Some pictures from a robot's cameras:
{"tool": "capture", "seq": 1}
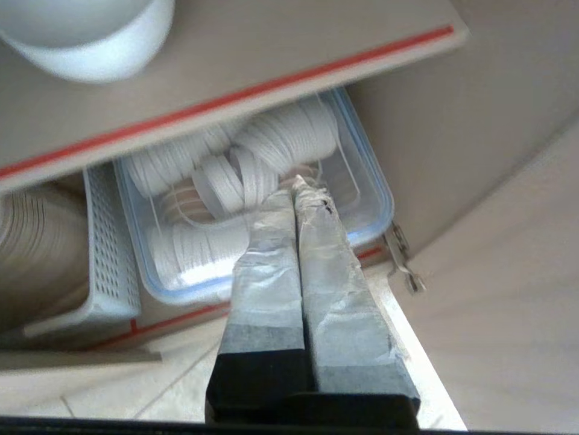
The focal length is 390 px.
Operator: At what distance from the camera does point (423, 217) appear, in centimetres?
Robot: 45.7 cm
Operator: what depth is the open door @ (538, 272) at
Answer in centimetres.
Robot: 30.1 cm
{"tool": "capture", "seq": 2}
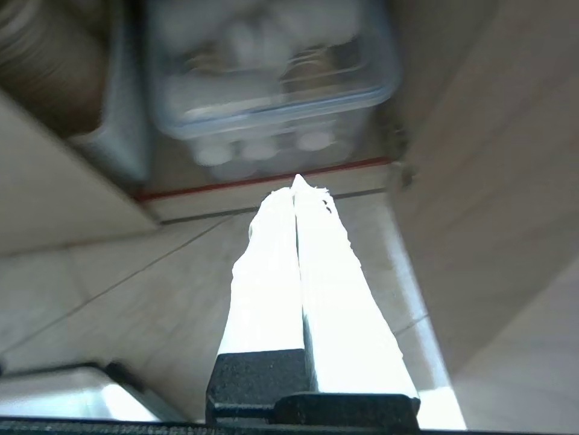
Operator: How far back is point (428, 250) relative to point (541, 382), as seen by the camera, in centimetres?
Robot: 18.8 cm
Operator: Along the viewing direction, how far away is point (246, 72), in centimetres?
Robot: 50.6 cm
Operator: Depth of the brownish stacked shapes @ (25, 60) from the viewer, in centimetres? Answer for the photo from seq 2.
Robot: 41.4 cm
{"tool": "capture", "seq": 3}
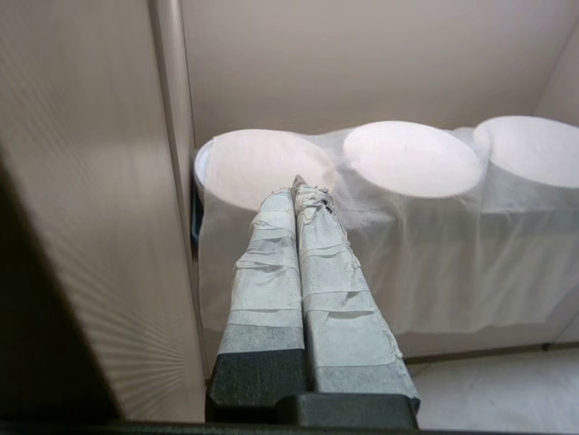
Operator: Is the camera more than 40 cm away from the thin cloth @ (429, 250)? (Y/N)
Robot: Y
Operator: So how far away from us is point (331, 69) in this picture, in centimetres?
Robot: 86.6 cm
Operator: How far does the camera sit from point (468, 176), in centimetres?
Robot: 70.7 cm
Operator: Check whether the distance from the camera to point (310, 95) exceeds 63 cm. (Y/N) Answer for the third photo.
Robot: Y
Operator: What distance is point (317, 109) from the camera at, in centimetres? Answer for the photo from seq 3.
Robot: 92.0 cm
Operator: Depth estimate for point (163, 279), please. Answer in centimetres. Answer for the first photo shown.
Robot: 44.2 cm
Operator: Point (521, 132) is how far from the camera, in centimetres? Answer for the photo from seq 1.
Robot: 26.5 cm
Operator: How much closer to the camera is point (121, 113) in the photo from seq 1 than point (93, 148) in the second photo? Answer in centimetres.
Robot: 22.7 cm
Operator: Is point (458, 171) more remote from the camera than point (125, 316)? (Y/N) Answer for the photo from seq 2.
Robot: N
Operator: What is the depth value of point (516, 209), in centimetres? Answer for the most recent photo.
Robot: 68.2 cm
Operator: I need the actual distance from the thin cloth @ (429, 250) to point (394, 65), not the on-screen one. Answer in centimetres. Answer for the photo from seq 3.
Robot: 43.9 cm
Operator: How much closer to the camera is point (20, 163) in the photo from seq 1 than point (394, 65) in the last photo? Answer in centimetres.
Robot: 62.5 cm
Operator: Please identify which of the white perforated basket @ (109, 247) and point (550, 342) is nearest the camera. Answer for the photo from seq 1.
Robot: point (550, 342)
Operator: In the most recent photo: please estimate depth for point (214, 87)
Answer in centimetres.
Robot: 86.3 cm
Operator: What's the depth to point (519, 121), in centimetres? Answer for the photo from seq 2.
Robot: 31.9 cm
